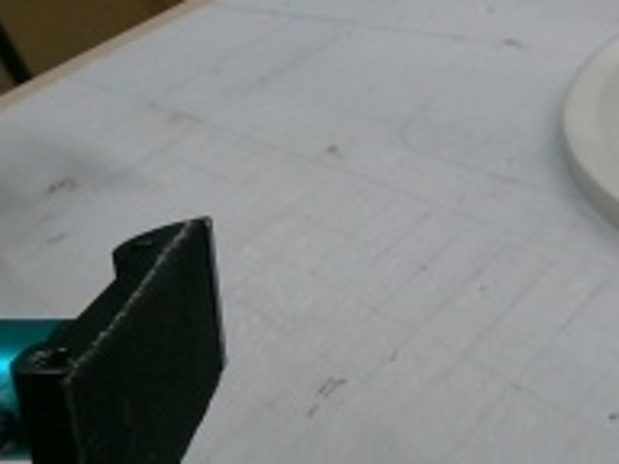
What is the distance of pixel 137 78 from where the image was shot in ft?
1.666

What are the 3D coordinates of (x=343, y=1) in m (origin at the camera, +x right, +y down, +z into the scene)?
(0.026, -0.166, 0.505)

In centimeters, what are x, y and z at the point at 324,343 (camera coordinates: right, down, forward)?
(0.5, 3.7, 23.2)

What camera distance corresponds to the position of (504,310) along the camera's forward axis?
214 millimetres

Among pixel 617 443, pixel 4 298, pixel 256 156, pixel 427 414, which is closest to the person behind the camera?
pixel 617 443

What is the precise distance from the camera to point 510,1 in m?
0.411

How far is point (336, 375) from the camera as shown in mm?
219

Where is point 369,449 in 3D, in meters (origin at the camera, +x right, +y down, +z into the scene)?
(0.017, 0.060, 0.192)

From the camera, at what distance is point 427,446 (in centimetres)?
18.6

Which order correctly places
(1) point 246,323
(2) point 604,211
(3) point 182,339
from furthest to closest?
1. (1) point 246,323
2. (2) point 604,211
3. (3) point 182,339

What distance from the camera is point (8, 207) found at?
39.9cm

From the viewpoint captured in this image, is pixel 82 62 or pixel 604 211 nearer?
pixel 604 211

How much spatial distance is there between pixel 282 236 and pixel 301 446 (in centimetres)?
10.6

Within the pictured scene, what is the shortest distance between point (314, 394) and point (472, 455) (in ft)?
0.182

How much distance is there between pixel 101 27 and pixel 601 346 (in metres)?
2.064

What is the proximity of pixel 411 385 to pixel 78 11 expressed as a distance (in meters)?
2.021

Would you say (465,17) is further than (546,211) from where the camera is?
Yes

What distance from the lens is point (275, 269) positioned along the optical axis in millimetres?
273

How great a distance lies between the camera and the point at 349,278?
9.97 inches

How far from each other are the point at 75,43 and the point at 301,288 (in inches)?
76.92

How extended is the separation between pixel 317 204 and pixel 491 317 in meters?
0.108

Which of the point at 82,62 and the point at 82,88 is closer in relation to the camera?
the point at 82,88

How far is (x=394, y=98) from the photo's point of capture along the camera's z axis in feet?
1.174
